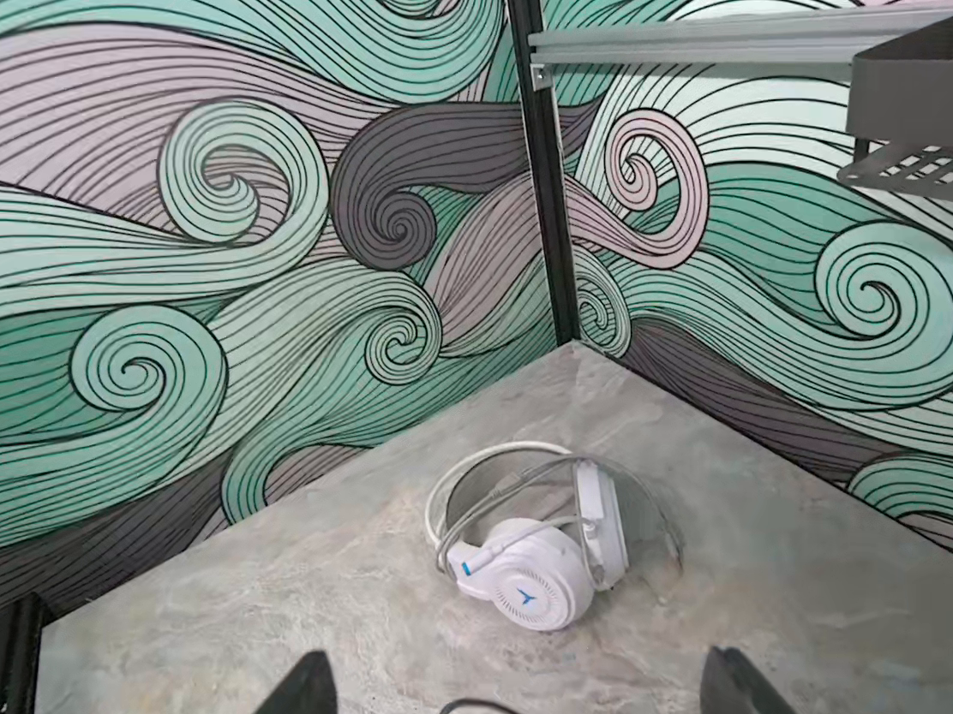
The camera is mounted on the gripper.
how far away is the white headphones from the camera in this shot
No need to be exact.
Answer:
18 inches.
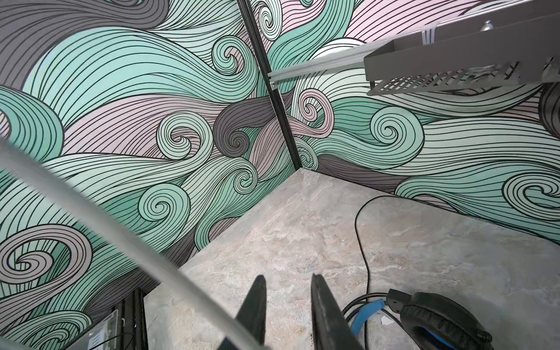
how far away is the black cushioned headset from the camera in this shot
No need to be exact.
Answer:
10 inches.
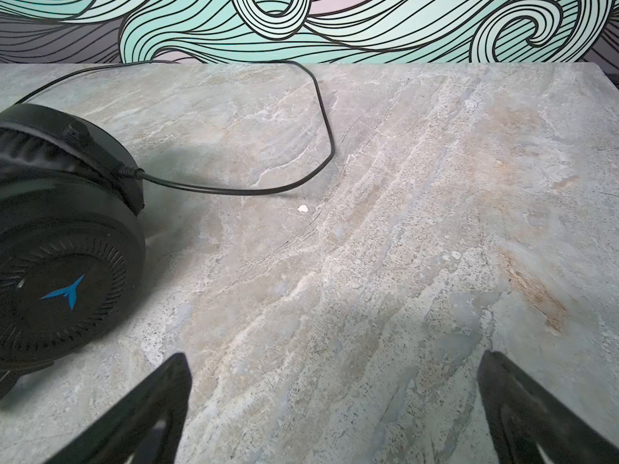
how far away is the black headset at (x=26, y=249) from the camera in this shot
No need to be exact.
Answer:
5 inches.
